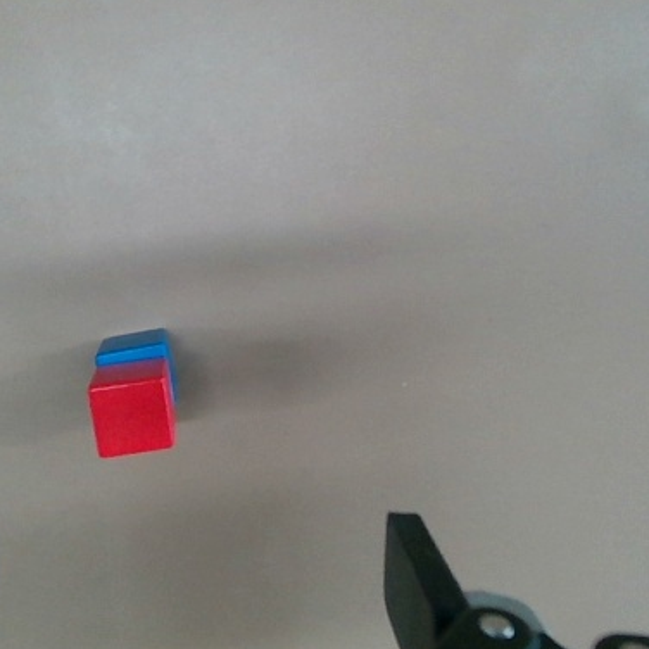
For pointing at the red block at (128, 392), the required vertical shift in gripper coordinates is down.
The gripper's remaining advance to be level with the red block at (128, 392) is 25.6 centimeters.
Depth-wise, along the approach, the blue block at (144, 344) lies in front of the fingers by 31.8 centimeters.
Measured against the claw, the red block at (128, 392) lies left.
